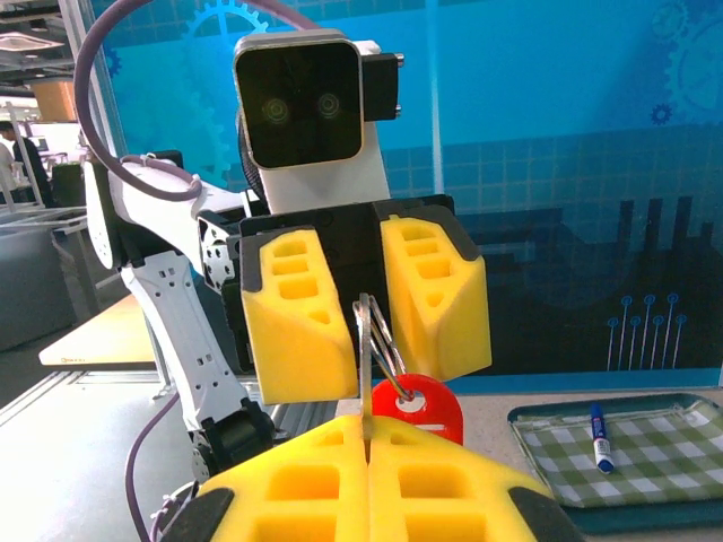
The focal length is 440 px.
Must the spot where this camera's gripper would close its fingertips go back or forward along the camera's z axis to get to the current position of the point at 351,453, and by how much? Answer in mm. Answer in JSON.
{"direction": "back", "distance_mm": 19}

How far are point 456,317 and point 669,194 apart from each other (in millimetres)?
737

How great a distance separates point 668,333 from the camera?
755 millimetres

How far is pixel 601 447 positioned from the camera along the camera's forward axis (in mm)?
570

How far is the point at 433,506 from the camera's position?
60mm

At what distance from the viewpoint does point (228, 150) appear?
716mm

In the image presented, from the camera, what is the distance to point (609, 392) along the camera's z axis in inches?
29.51

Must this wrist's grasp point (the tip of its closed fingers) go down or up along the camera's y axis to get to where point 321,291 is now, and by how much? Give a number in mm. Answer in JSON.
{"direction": "up", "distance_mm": 30}

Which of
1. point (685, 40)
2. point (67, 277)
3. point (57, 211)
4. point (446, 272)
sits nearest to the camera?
point (446, 272)

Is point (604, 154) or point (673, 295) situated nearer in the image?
point (604, 154)

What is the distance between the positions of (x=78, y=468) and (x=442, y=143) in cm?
73.3

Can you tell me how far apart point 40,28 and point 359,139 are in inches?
212.07

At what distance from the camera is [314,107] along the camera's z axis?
15.9 cm

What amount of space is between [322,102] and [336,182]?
0.129ft

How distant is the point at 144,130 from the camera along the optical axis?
0.721 metres

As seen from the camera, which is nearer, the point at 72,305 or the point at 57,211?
the point at 72,305

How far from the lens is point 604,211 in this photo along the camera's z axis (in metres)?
0.696

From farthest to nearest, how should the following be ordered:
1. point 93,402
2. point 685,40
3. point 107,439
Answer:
point 93,402
point 107,439
point 685,40

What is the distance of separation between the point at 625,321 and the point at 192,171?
0.777 m

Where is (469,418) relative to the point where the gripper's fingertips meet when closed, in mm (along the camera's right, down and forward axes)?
(163, 186, 588)

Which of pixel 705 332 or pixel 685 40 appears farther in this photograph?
pixel 705 332

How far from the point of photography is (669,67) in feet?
2.044

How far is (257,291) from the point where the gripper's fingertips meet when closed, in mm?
50

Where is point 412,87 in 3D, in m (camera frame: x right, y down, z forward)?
(0.074, -0.281, 0.659)

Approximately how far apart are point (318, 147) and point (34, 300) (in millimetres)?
3597

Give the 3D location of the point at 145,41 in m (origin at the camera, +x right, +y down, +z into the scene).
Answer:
(-0.336, -0.361, 0.674)

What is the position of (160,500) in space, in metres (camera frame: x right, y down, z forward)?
(-0.268, 0.299, 0.581)
